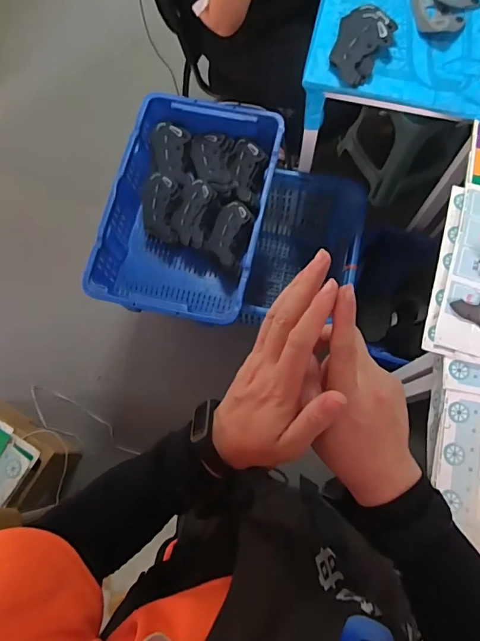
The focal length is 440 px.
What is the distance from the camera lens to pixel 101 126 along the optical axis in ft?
7.839

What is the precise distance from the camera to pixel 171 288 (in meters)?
1.385

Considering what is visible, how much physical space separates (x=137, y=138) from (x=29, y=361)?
96.3 cm

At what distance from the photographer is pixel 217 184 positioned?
1359 millimetres

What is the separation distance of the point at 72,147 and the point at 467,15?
1.827 meters

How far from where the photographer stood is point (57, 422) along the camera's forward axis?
1663mm

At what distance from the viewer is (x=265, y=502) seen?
1.793 feet

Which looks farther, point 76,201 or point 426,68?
point 76,201

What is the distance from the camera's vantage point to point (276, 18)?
4.629 ft

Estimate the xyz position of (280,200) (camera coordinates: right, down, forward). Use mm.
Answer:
(152, -453, 1659)

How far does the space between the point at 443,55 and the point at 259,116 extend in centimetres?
51.3

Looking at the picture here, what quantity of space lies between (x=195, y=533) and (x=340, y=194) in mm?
1284

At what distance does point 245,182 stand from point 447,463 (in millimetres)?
954

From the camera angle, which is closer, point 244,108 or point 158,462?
point 158,462

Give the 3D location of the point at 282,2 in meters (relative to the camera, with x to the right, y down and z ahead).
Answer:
(0.134, -1.000, 1.381)

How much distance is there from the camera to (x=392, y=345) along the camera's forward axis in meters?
1.575

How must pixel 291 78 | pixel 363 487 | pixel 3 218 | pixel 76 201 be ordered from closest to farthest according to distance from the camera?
pixel 363 487 → pixel 291 78 → pixel 3 218 → pixel 76 201

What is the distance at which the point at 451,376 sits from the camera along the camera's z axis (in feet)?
2.895

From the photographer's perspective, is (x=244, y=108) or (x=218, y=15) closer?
(x=218, y=15)

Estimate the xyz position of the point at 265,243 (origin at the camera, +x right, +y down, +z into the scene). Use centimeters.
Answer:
(10.2, -31.2, 177.8)

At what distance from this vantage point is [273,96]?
157.3cm

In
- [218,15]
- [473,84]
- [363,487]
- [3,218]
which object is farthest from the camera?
[3,218]

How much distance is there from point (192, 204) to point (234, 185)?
14.1cm
